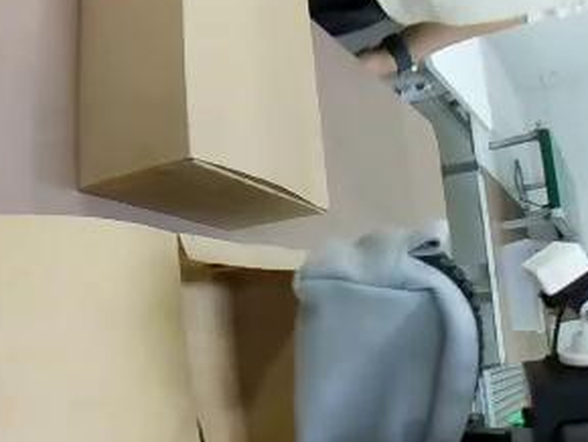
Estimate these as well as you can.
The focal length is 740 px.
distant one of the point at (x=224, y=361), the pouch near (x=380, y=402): The point at (x=224, y=361).
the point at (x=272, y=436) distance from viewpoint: 56 cm.
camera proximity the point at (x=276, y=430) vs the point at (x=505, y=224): The point at (x=276, y=430).
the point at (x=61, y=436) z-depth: 28 cm.
